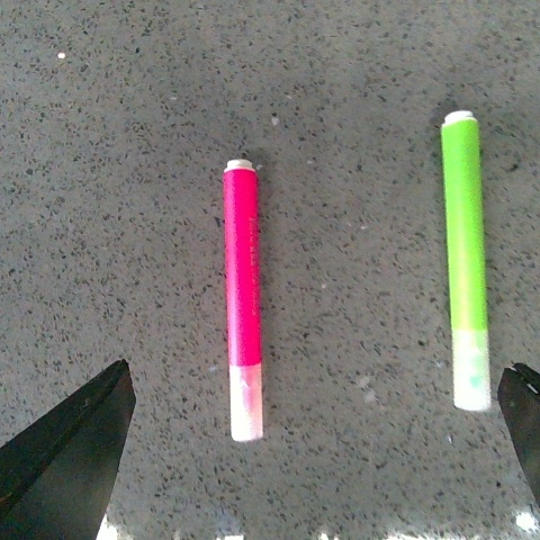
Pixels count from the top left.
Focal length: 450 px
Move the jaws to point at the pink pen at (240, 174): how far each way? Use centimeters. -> left 2 cm, up 1 cm
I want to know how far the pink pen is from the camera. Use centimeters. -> 21 cm
